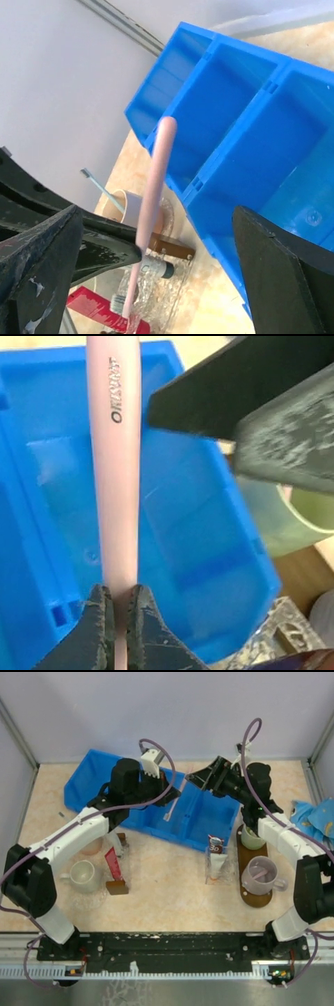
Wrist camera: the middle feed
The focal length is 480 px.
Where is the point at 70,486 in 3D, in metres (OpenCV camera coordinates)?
(-0.084, -0.014, 0.412)

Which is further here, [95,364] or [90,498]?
[90,498]

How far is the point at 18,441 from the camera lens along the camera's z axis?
0.935 feet

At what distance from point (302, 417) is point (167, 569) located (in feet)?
1.06

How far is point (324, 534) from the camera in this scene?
37.8cm

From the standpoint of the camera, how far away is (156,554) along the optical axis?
425mm

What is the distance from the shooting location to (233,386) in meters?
0.18

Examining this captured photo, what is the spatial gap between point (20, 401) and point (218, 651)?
23.2 centimetres

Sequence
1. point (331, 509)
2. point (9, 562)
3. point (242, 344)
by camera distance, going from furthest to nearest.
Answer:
point (331, 509), point (9, 562), point (242, 344)

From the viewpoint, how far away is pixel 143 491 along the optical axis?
0.43m

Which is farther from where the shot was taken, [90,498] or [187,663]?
[90,498]

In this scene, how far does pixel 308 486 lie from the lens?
0.11 meters

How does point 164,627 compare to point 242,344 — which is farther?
point 242,344

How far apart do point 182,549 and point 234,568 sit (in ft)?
0.19

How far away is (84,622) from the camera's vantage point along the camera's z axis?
0.11 m

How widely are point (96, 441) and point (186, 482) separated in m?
0.25

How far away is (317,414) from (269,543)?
302 mm

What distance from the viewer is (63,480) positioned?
0.41 m

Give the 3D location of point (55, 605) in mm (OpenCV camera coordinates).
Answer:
(-62, 57, 257)

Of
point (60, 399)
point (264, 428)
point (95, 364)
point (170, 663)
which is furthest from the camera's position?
point (60, 399)

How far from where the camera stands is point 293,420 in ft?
0.35

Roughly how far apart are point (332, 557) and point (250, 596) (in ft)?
0.70

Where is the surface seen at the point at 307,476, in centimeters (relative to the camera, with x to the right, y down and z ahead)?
(3.2, -0.6, 11.3)
